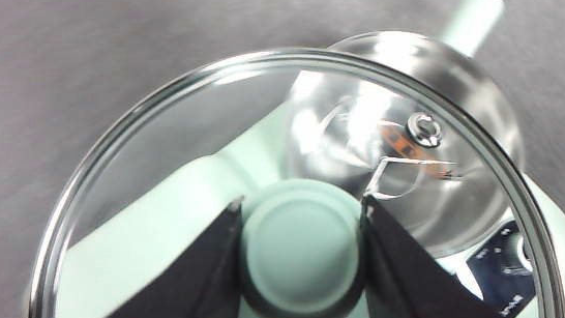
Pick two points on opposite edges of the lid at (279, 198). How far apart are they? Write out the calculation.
Actual size ≈ 14.8 cm
Opposite edges: (60, 200), (531, 196)
Size in the image = √((531 - 60)² + (200 - 196)²) = 471 px
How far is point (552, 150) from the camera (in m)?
0.461
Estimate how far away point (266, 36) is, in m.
0.492
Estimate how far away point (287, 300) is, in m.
0.098
